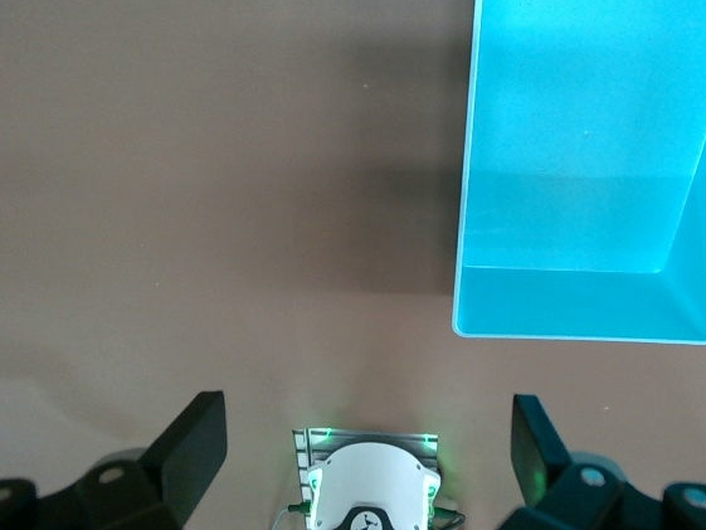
lateral move to align with the turquoise bin at pixel 636,111 = 22.1 cm right.
tool tip to the turquoise bin at pixel 636,111 along axis = 28.8 cm.
EE-frame vertical error the turquoise bin at pixel 636,111 = 13.4 cm up.
